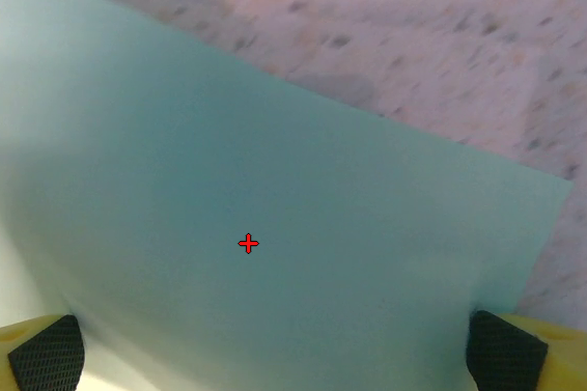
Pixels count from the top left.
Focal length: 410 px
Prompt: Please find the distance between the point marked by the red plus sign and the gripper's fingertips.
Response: The gap from the gripper tips to the point marked by the red plus sign is around 2.2cm.

